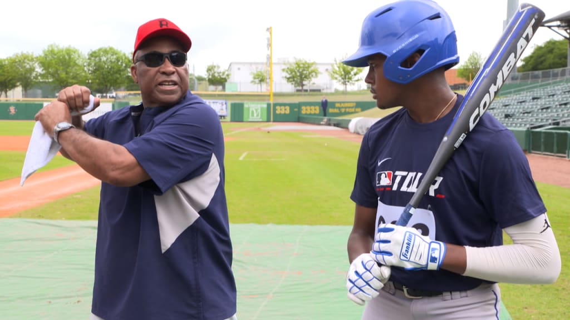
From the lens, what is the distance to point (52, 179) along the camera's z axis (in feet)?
44.5

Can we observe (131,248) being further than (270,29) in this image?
No

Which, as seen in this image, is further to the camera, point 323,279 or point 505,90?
point 505,90

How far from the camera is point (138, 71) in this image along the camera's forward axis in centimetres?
288

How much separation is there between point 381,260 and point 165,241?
1033mm

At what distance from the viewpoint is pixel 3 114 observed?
165 ft

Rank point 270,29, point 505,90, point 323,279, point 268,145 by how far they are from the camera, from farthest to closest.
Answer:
point 270,29 → point 505,90 → point 268,145 → point 323,279

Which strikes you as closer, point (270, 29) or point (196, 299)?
point (196, 299)

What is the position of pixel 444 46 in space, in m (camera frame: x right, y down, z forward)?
(0.66, -0.47, 2.19)

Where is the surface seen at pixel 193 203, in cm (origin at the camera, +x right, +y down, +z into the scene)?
(-44, 21, 257)

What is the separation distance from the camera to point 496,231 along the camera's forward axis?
2.17 metres

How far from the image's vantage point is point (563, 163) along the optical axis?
1689cm

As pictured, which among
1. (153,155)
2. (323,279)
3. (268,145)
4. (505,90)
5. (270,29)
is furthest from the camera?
(270,29)

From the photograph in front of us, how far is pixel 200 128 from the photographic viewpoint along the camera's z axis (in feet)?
8.54

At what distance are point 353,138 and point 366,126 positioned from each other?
8.94 ft

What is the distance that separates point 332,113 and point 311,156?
37.8m

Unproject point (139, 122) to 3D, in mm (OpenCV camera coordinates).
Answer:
(-778, -201, 2818)

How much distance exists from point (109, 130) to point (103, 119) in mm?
224

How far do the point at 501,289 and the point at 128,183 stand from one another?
458 cm

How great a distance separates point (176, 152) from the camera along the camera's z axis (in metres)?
2.49

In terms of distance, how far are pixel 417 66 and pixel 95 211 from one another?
8.42 m

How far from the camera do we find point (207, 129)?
2.63m

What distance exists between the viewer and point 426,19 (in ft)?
7.13
